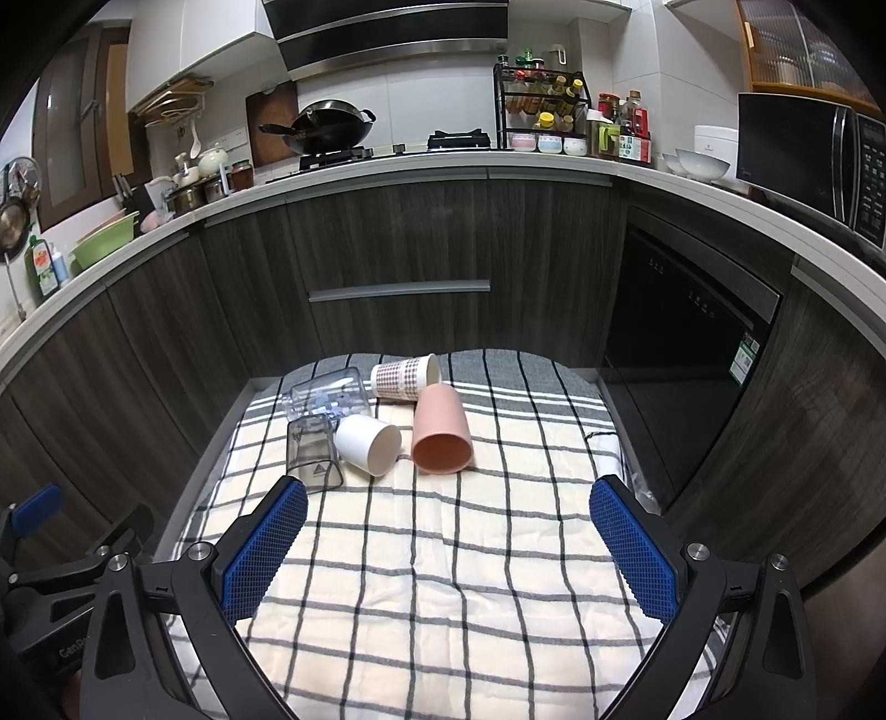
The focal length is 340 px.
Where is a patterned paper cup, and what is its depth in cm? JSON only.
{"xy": [405, 376], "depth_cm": 48.8}
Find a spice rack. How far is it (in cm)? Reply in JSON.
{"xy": [540, 111], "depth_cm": 99.6}
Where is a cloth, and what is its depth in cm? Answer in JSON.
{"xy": [443, 581], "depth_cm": 30.8}
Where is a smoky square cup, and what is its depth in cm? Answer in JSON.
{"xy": [313, 453], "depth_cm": 45.0}
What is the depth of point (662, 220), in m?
0.628
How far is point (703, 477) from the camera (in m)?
0.537
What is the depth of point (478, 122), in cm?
113.6
